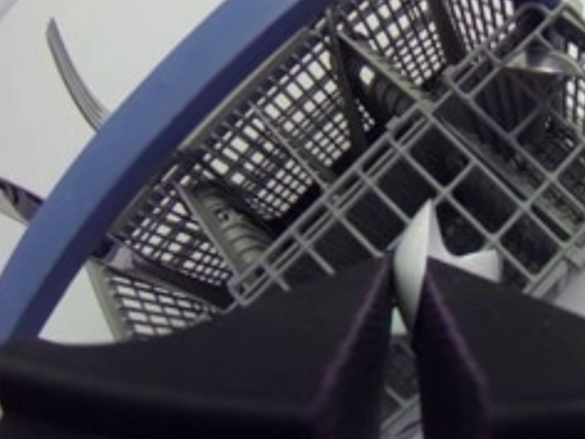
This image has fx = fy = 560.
Checking: how far is the point at (13, 296) from my camera right now? (in metres) 0.132 metres
the point at (348, 88) vs the point at (432, 112), which is further away The point at (348, 88)
Checking: how far is the point at (26, 301) from my camera right now? (in metres) 0.129 metres
